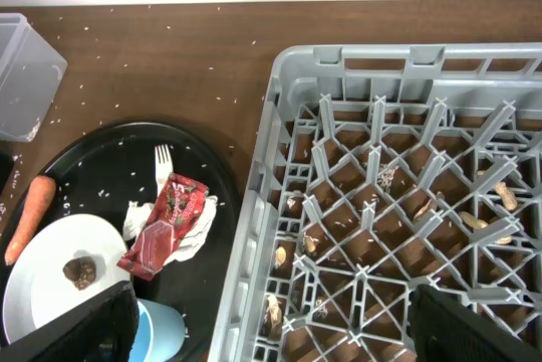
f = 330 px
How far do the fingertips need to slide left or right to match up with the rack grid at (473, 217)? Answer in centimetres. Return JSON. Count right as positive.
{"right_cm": 20.2}
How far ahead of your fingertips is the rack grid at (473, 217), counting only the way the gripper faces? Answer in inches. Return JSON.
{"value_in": 8.2}
